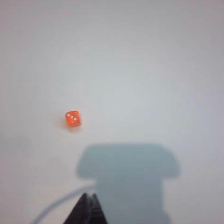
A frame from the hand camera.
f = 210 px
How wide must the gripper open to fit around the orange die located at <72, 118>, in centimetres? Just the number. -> 1.4
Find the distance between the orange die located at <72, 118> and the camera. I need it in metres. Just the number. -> 0.188
